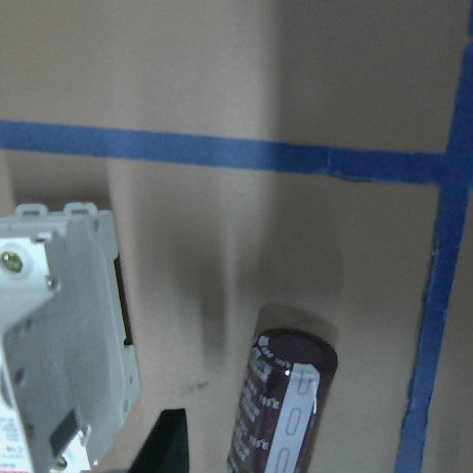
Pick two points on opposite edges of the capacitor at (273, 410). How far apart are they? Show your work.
True span ≈ 2.9 cm
Edge pixels: (238, 402), (319, 422)
Apparent span = √((319 - 238)² + (422 - 402)²) = 83 px
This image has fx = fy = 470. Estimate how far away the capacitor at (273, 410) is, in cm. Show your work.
Depth = focal length · true span / apparent span = 470 · 2.9 / 83 = 16.4 cm
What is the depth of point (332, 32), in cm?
14.6
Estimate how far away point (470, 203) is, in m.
0.16
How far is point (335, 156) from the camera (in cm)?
15.7
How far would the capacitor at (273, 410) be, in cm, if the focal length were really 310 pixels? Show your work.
Depth = focal length · true span / apparent span = 310 · 2.9 / 83 = 10.8 cm
